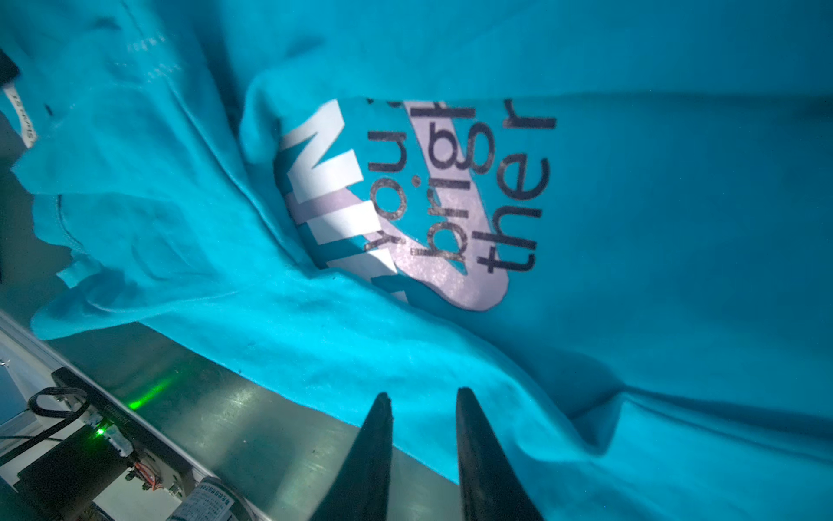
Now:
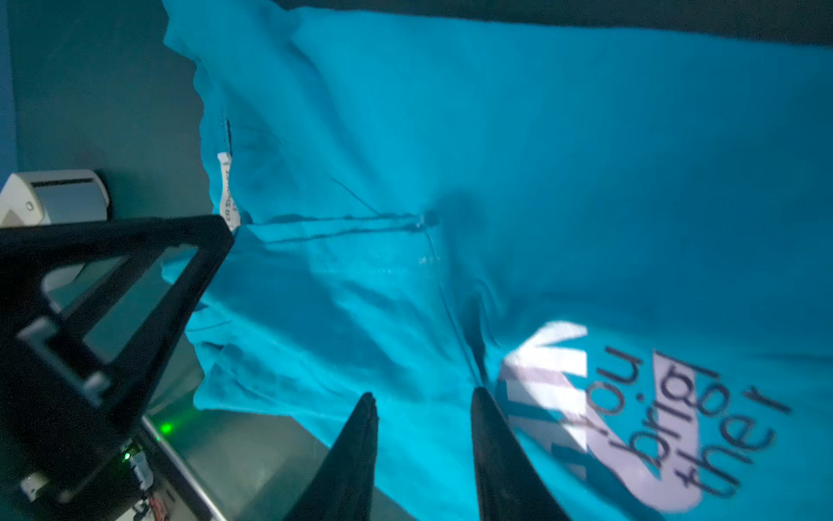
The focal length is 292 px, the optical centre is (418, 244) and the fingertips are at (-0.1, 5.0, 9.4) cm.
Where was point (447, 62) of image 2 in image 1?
out of view
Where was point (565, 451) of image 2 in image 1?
[383, 280]
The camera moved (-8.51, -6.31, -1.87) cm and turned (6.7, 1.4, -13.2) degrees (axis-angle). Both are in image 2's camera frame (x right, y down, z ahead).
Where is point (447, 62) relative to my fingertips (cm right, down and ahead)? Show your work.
Match in image 1: out of view, so can't triangulate
Estimated depth ≈ 10.6 cm
Right of the camera ≈ 1.1 cm
Down from the camera ≈ -6.2 cm
From the fingertips = (right, down, depth) - fingertips = (1.1, -6.2, 10.6) - (-0.1, 5.0, 9.4) = (1.2, -11.2, 1.2) cm
Between the fingers? no
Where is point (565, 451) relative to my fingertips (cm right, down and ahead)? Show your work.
Match in image 1: (383, 280)
Lens distortion: small
Corrected for the turn = (383, 280) rotated by (-6.7, -1.4, 13.2) degrees = (364, 305)
Parallax in x = 364 - 565 = -201 px
Pixels from centre = 364 - 418 = -54 px
Depth = (focal length · move right - pixels from centre · move ahead) / parallax = (292 · (-8.51) - (-54) · (-1.87)) / (-201) = (-2484.92 - 100.98) / (-201) = -2585.9 / (-201) = 12.9 cm
Right of the camera ≈ 6.6 cm
Down from the camera ≈ 8.6 cm
From the fingertips = (right, down, depth) - fingertips = (6.6, 8.6, 12.9) - (-0.1, 5.0, 9.4) = (6.7, 3.6, 3.5) cm
Between the fingers? no
